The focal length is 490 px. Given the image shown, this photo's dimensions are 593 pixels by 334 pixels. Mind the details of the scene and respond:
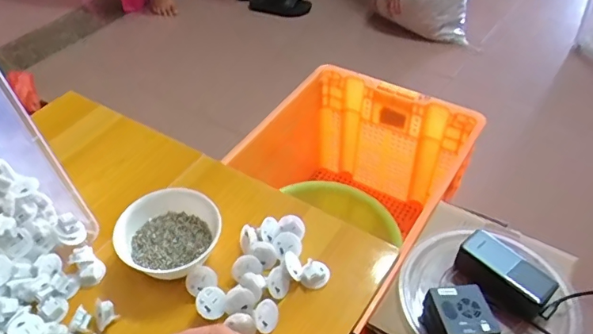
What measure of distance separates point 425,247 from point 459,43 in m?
0.96

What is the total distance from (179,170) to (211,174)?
0.06 m

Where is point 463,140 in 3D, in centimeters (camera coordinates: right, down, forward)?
(33.0, -5.1, 99.0)

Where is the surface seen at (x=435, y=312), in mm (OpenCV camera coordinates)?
(183, 191, 649)

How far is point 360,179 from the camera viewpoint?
1231mm

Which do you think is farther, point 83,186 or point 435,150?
point 435,150

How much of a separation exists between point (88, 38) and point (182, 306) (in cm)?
162.2

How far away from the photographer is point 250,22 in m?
1.68

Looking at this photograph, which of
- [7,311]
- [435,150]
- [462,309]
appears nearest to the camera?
[7,311]

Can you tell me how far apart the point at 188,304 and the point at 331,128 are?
2.435 feet

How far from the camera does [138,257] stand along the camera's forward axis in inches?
21.21

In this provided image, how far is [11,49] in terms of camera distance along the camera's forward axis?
1.68 m

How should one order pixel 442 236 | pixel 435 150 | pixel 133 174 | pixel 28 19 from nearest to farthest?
pixel 133 174 → pixel 442 236 → pixel 435 150 → pixel 28 19

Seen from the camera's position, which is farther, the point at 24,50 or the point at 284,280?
the point at 24,50

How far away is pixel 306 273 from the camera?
20.93 inches

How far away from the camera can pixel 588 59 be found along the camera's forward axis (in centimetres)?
125.1

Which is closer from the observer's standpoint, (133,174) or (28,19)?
(133,174)

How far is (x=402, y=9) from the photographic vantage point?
1.57 meters

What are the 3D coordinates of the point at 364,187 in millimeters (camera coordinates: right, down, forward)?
(168, 51, 1228)

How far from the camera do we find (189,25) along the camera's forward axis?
177.7 centimetres

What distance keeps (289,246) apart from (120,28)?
61.38 inches

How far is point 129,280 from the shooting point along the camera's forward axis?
1.813 feet

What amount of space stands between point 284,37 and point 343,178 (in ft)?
1.97
